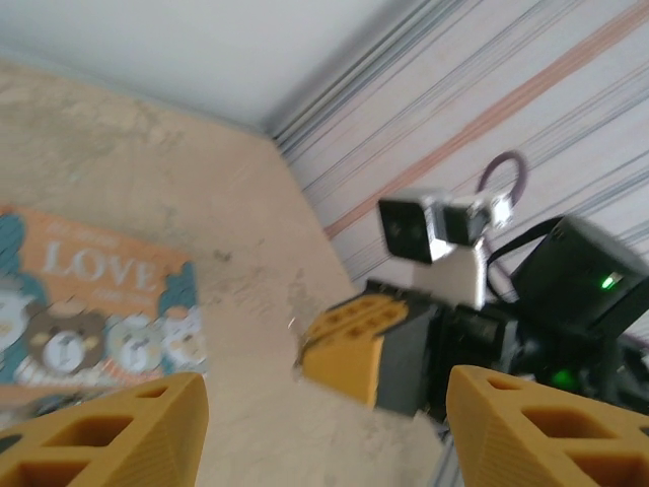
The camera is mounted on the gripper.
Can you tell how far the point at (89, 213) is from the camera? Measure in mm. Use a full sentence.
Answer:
In camera coordinates, the point at (89, 213) has a depth of 413 millimeters.
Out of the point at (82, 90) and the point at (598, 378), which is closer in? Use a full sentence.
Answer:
Of the two, the point at (82, 90) and the point at (598, 378), the one nearest the camera is the point at (598, 378).
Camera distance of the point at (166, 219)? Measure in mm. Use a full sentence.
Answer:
The range from the camera to the point at (166, 219) is 497 millimeters.
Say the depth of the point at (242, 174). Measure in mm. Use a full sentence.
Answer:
The range from the camera to the point at (242, 174) is 699 millimeters.
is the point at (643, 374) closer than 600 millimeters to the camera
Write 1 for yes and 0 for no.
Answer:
1
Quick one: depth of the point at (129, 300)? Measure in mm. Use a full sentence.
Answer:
From the lens, the point at (129, 300) is about 311 millimeters away.
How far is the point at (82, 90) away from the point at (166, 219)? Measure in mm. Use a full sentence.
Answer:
Between the point at (82, 90) and the point at (166, 219), the distance is 199 millimeters.
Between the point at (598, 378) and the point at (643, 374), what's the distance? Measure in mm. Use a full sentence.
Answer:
The real-world distance between the point at (598, 378) and the point at (643, 374) is approximately 74 millimeters.
